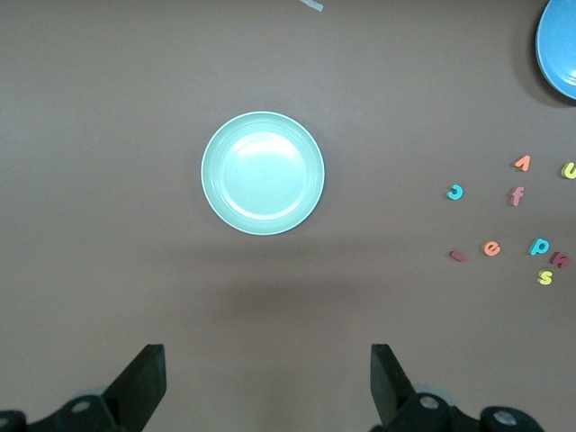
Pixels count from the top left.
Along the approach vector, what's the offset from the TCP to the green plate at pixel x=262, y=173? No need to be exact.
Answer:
42 cm
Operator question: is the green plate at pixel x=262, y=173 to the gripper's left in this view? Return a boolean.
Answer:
True
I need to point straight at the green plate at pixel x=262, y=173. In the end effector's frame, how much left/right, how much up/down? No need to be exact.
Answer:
Left 4 cm, then up 10 cm
